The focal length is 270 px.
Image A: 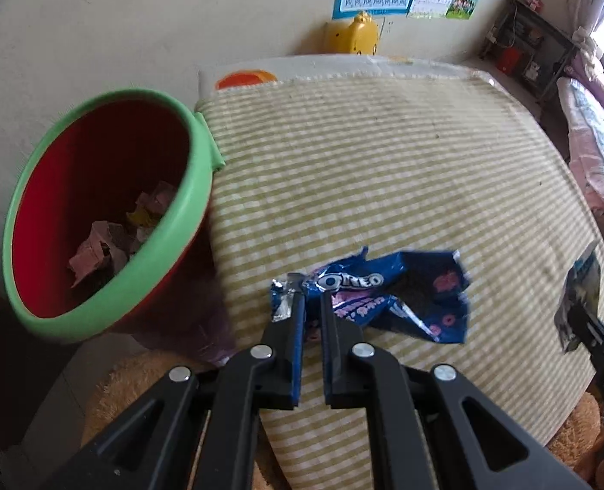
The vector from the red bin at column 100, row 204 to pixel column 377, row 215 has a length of 13.9 inches.
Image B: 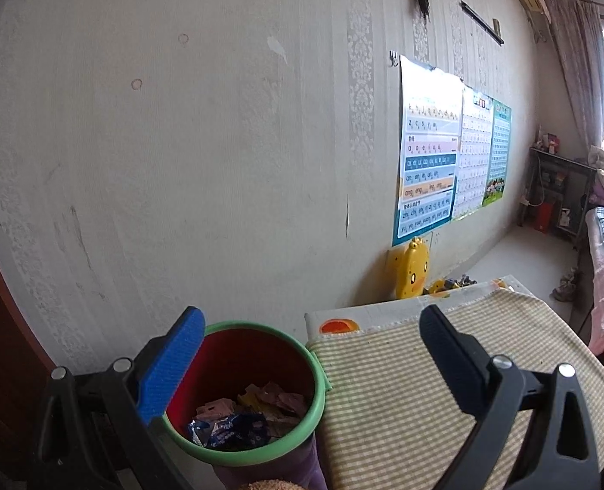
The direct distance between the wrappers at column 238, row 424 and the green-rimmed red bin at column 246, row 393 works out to 5.9 inches.
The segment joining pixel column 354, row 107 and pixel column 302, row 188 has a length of 9.0 inches.
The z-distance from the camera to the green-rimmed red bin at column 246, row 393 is 18.3 inches.
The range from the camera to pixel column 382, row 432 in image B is 10.4 inches.
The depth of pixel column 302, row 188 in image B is 22.0 inches.
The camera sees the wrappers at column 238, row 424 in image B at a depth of 12.7 inches.
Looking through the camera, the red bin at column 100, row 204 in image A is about 11.4 inches away.
